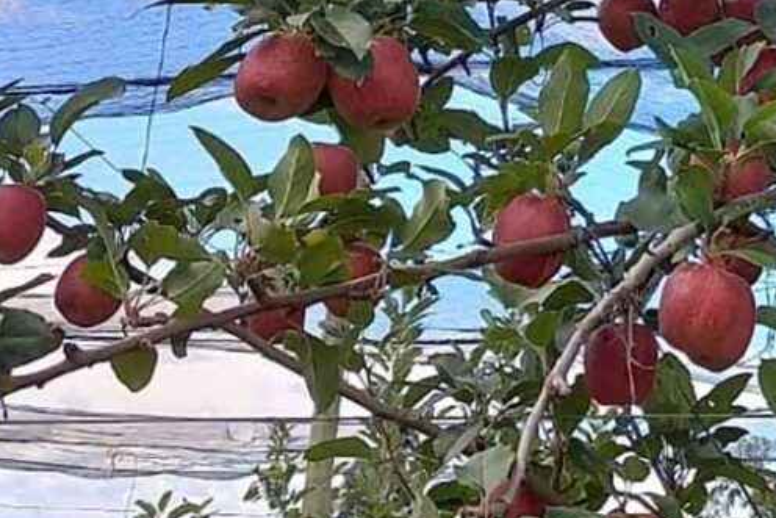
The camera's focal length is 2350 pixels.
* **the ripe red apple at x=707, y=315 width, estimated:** 0.07 m
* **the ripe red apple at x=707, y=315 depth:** 1.63 m
